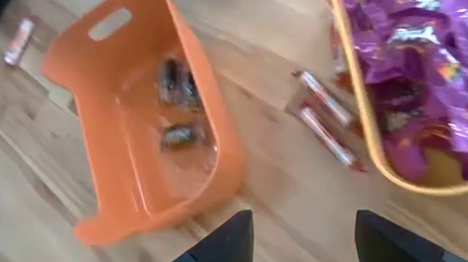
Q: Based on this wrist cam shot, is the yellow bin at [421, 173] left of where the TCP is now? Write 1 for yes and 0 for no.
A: 0
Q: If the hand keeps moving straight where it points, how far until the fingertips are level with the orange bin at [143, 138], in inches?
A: 9.3
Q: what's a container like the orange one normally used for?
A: It's normally used for holding or sorting small items.
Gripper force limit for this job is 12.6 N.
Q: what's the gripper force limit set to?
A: The gripper force limit is 12.6 N.
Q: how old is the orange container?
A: Can't tell its age from a photo.
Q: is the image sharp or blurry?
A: Blurry, especially on the left.
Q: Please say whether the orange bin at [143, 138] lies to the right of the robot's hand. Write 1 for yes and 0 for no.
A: 0
